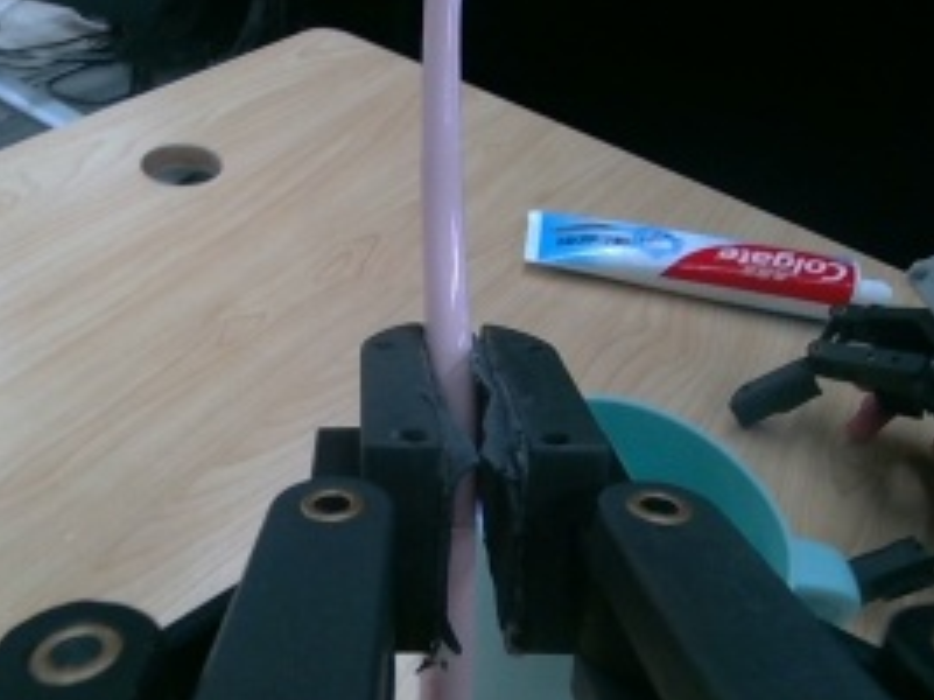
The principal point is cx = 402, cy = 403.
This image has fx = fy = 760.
Q1. Give me the signed offset of the toothpaste tube from the camera along each of the axes x right, y up, z backward, in millimeters.
A1. 199, 73, -429

